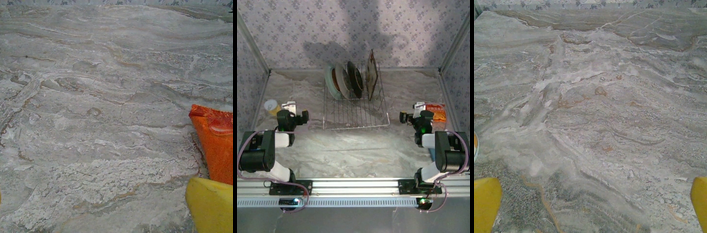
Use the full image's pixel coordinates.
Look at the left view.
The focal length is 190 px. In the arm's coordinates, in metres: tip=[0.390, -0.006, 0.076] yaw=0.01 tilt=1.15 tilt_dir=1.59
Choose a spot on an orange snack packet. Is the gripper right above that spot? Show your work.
Orange snack packet: pixel (222, 145)
Going straight down, the gripper lands at: (94, 217)
Offset right in the picture ~ 0.096 m
Offset up in the picture ~ 0.040 m
Picture right, in the arm's axes = (cos(yaw), sin(yaw)) = (cos(0.01), sin(0.01)) = (1.000, 0.010)
Picture up, in the arm's axes = (-sin(yaw), cos(yaw)) = (-0.010, 1.000)
Move = offset right * picture right + offset up * picture up = 0.096 * (1.000, 0.010) + 0.040 * (-0.010, 1.000) = (0.096, 0.041) m
Target = tip + move = (0.390, -0.006) + (0.096, 0.041) = (0.486, 0.035) m
Length of the move = sqrt(0.096**2 + 0.041**2) = 0.104 m
Lined up (within 0.02 m)? 0.104 >= 0.02, so no
